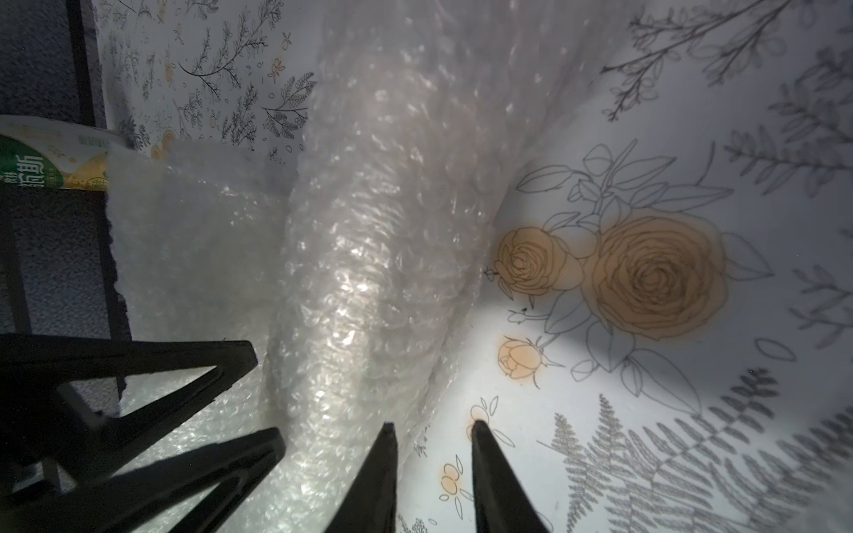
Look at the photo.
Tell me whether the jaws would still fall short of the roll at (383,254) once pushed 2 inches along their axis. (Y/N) N
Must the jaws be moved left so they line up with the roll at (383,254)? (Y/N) Y
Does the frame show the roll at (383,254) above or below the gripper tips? above
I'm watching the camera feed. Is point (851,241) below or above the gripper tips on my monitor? above
